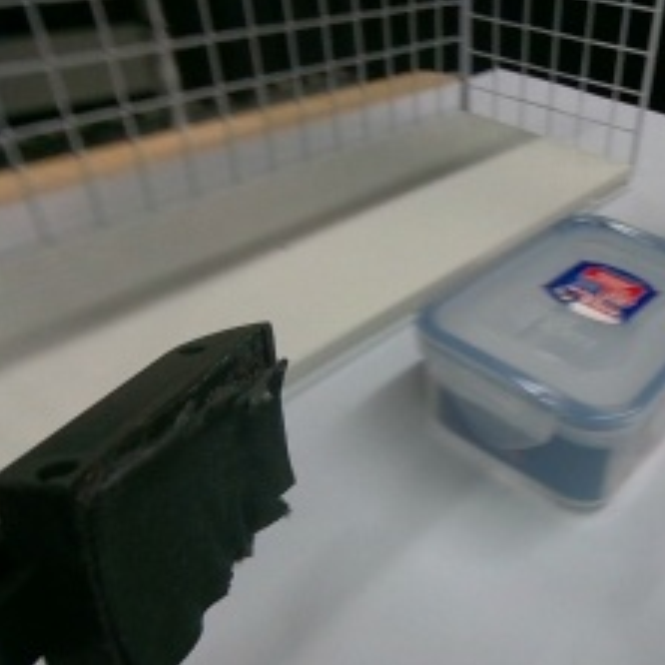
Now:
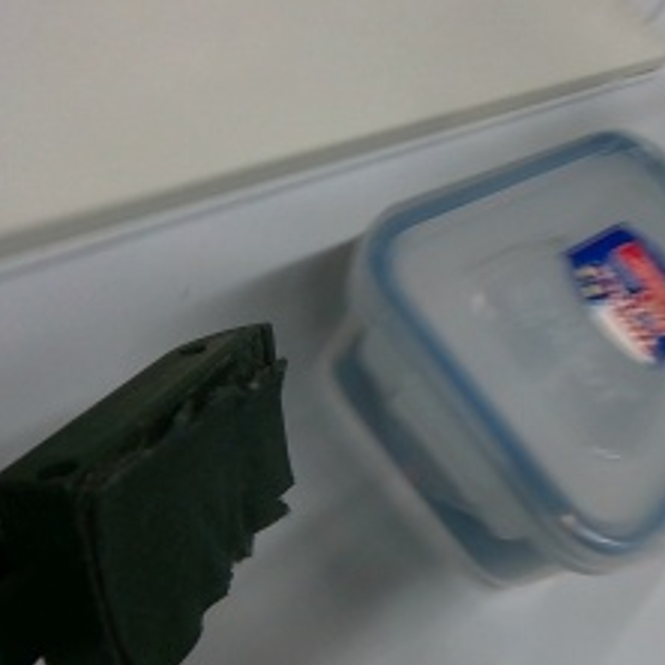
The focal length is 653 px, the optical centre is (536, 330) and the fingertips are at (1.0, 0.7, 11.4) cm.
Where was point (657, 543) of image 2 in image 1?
[659, 413]
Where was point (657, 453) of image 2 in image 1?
[637, 366]
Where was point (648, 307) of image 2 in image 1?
[610, 295]
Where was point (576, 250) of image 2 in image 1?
[552, 282]
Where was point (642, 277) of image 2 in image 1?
[601, 282]
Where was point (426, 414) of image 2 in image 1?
[473, 386]
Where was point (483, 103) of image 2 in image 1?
[495, 247]
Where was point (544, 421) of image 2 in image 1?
[548, 367]
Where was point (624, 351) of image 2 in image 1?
[598, 321]
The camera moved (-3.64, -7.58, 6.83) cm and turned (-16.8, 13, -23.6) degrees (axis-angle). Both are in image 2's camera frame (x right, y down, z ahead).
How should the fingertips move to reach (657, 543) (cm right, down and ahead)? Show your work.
In image 1: (659, 413)
Lens distortion: small
Corrected for the turn = (659, 413) rotated by (16.8, -13, 23.6) degrees = (509, 237)
Shift in y = 237 − 543 = -306 px
Pixels from centre = 237 − 330 = -93 px
Depth = (focal length × move down − pixels from centre × move ahead) ÷ shift = (653 × (-7.58) − (-93) × 6.83) ÷ (-306) = (-4949.74 − (-635.19)) ÷ (-306) = -4314.55 ÷ (-306) = 14.1 cm
Right of the camera = (x − centre x) × depth ÷ focal length = (657 − 536) × 14.1 ÷ 653 = 2.6 cm
Down from the camera = (y − centre y) × depth ÷ focal length = (543 − 330) × 14.1 ÷ 653 = 4.6 cm
From the fingertips = (right, down, depth) − fingertips = (2.6, 4.6, 14.1) − (1.0, 0.7, 11.4) = (1.6, 3.9, 2.7) cm
Is that point where the fingertips would close? no
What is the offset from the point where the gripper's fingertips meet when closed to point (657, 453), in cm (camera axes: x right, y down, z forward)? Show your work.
In image 1: (637, 366)
Lens distortion: small
Corrected for the turn = (637, 366) rotated by (16.8, -13, 23.6) degrees = (508, 184)
Shift in y = 184 − 453 = -269 px
Pixels from centre = 184 − 330 = -146 px
Depth = (focal length × move down − pixels from centre × move ahead) ÷ shift = (653 × (-7.58) − (-146) × 6.83) ÷ (-269) = (-4949.74 − (-997.18)) ÷ (-269) = -3952.56 ÷ (-269) = 14.7 cm
Right of the camera = (x − centre x) × depth ÷ focal length = (657 − 536) × 14.7 ÷ 653 = 2.7 cm
Down from the camera = (y − centre y) × depth ÷ focal length = (453 − 330) × 14.7 ÷ 653 = 2.8 cm
From the fingertips = (right, down, depth) − fingertips = (2.7, 2.8, 14.7) − (1.0, 0.7, 11.4) = (1.7, 2.1, 3.3) cm
Is that point where the fingertips would close? no
